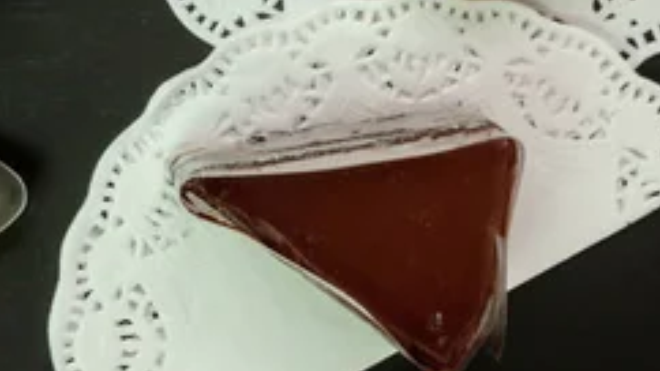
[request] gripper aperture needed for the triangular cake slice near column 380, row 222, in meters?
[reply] 0.054 m
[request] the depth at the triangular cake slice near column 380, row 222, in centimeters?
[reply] 64.7 cm
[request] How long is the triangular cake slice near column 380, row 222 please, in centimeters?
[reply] 9.0 cm
